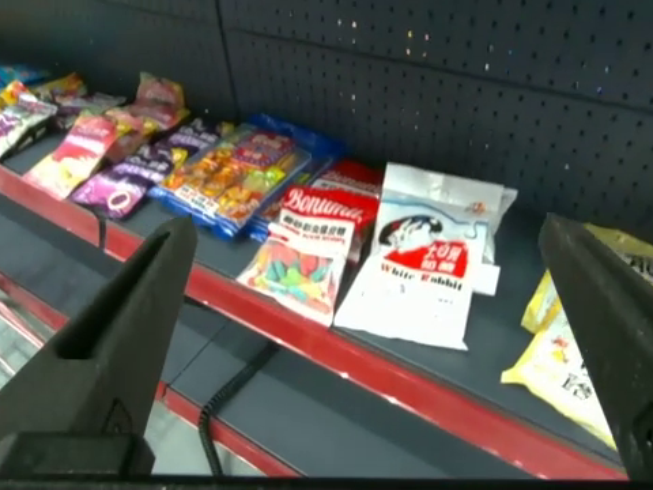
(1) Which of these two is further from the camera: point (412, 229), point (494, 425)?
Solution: point (412, 229)
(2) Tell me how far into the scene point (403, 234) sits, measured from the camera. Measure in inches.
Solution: 20.3 inches
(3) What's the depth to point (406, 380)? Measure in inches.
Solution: 17.8 inches
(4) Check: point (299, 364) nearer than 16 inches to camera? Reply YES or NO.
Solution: NO
